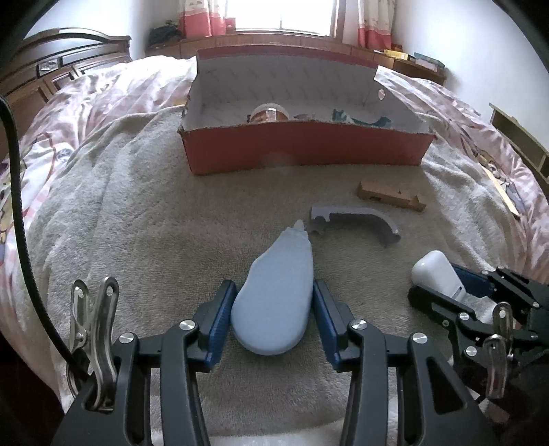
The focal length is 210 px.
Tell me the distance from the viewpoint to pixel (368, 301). About 12.7 centimetres
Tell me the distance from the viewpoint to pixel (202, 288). About 12.6 centimetres
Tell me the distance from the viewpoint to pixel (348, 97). About 28.7 centimetres
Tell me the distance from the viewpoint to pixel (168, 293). About 12.1 centimetres
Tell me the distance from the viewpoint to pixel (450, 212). About 18.1 centimetres
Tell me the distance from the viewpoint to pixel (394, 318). About 12.0 centimetres
